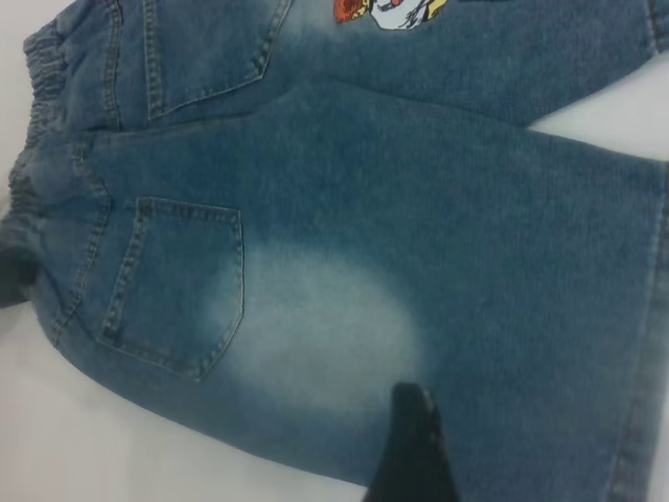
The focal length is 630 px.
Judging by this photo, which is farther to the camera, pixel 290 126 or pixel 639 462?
pixel 290 126

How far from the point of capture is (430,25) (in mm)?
412

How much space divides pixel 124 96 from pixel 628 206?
389 millimetres

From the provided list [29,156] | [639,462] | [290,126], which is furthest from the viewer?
[29,156]

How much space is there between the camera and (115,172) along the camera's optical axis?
503mm

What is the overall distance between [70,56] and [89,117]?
0.077 metres

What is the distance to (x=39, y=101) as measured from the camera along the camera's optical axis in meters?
0.588

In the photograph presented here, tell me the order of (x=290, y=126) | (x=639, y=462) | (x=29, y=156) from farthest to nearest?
(x=29, y=156) → (x=290, y=126) → (x=639, y=462)

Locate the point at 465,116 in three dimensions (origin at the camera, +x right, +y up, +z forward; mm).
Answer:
(80, 83, 376)

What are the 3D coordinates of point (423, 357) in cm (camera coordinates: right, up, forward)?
(5.3, -5.6, 35.7)

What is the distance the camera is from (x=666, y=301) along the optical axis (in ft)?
1.036

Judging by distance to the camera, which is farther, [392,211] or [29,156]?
[29,156]

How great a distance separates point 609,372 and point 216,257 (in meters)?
0.250

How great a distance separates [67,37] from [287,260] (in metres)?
0.345

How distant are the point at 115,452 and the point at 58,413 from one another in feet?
0.231

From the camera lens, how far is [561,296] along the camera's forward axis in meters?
0.336

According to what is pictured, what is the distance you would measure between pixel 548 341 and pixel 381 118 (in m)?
0.165

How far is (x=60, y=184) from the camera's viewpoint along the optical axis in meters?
0.524

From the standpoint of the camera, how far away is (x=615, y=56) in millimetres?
356

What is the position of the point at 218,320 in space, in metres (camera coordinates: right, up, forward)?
(-0.072, -0.042, 0.419)

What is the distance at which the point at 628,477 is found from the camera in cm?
30.5

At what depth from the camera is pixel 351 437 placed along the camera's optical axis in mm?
367

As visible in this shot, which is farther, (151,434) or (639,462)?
(151,434)
